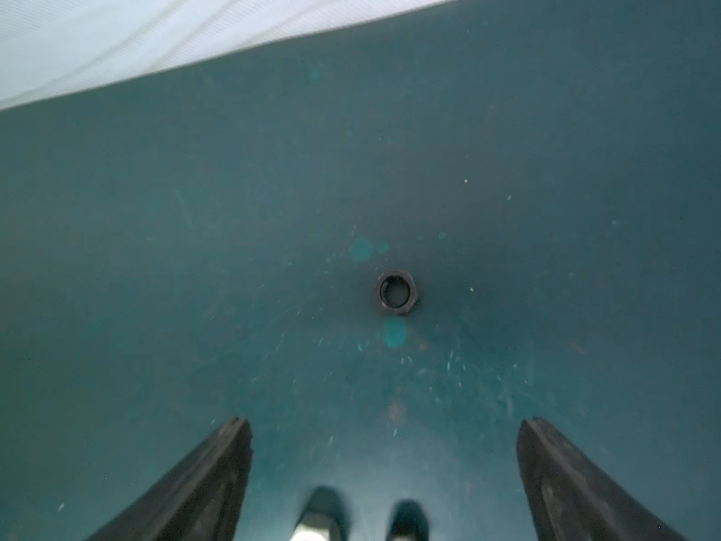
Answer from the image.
i need the depth for pixel (x=361, y=361)
15.9 centimeters

Camera-to-pixel (x=446, y=317) range?
15.5 centimeters

What's the spatial distance between pixel (x=362, y=150) and pixel (x=384, y=48)?
6.8 centimeters

Tell me how far into the scene pixel (x=362, y=150) sits, measured from the camera.
18.1 centimeters

Tell me how far into the scene pixel (x=453, y=22) sits, measured from the camera.
18.6 centimeters

How far is pixel (x=265, y=158) from me, looking through this camera?
19.3 centimeters

How far is pixel (x=438, y=271) from me, looking through this camera?
15.9 centimeters

